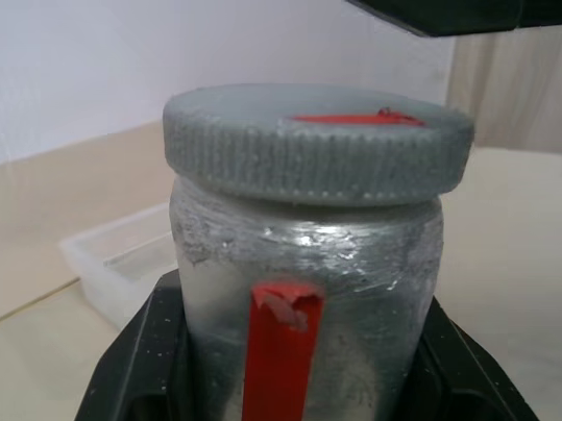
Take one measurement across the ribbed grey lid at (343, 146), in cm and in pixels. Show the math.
Real size ~ 4.3 cm
Edges: (164, 136), (468, 153)
Size in pixels = sqrt((468 - 164)**2 + (153 - 136)**2) = 304 px
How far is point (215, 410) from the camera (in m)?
0.070
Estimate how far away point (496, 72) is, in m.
0.841
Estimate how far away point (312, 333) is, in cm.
5.8
